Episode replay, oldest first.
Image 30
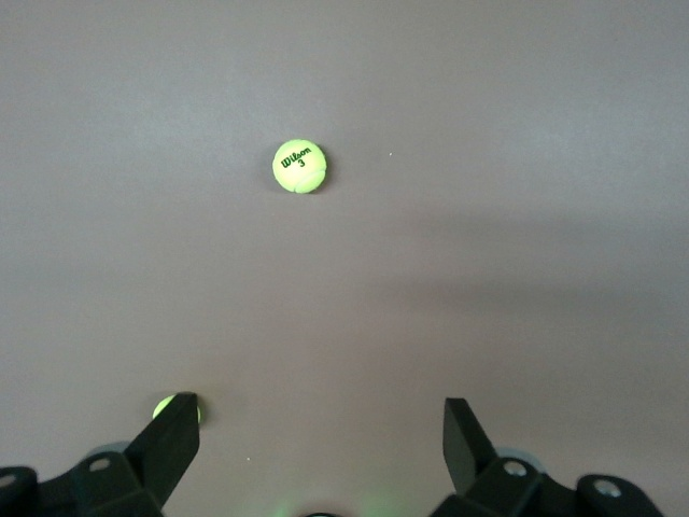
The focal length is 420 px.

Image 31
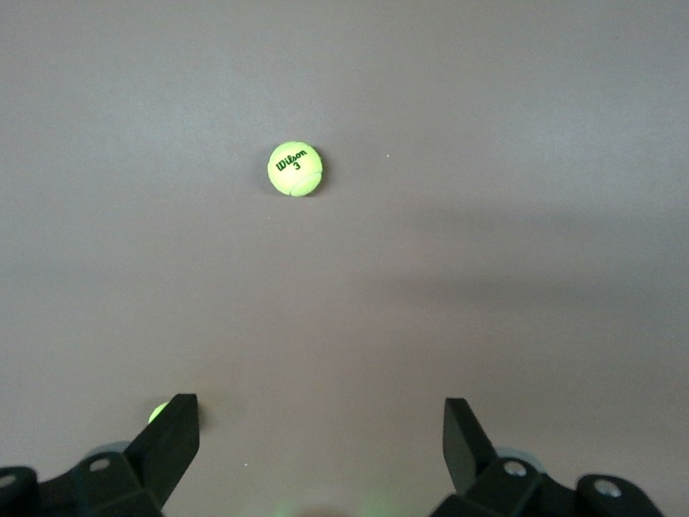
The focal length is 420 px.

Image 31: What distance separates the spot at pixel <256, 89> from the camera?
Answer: 54.8 cm
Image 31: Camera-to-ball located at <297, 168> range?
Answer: 51.2 cm
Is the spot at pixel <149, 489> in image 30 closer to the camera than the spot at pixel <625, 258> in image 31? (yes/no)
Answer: yes
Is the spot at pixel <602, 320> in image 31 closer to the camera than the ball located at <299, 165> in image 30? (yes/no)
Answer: no
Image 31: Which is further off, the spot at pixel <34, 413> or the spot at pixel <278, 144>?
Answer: the spot at pixel <34, 413>
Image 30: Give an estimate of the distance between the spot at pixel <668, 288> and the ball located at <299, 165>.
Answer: 56.3 cm
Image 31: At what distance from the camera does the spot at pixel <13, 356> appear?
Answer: 63.5 cm
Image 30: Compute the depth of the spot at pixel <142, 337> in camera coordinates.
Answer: 63.6 cm
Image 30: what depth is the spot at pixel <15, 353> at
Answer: 64.5 cm
